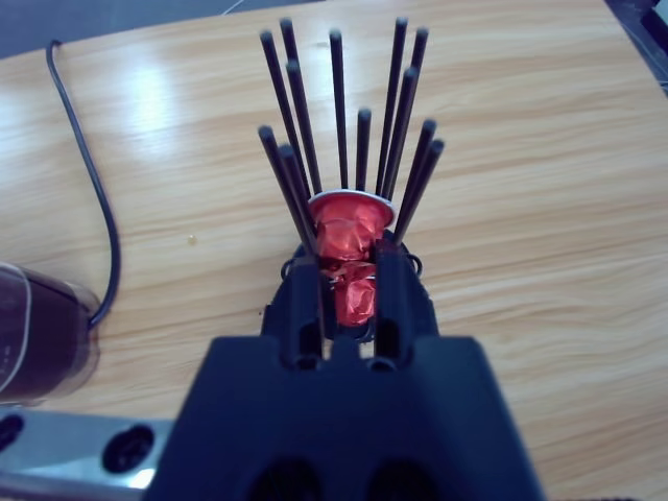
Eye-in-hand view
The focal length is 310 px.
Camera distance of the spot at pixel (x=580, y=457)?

234 millimetres

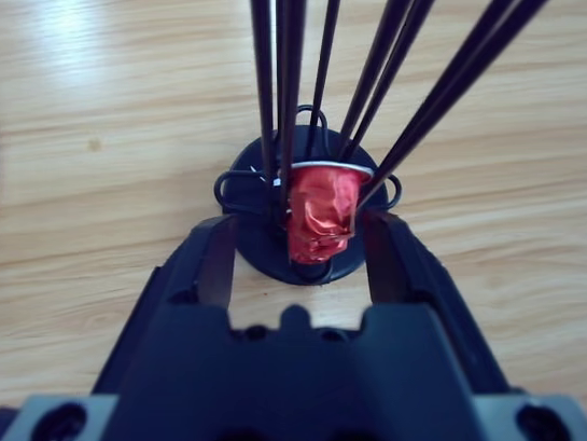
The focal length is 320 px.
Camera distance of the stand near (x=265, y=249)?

203 millimetres

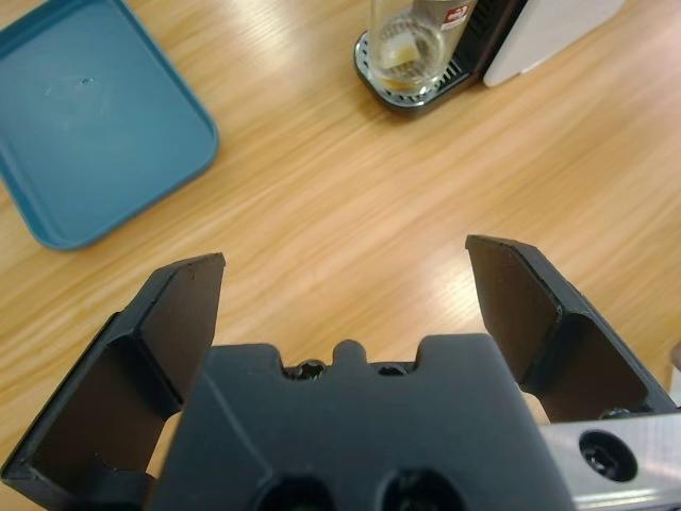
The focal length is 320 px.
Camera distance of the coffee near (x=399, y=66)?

231 millimetres

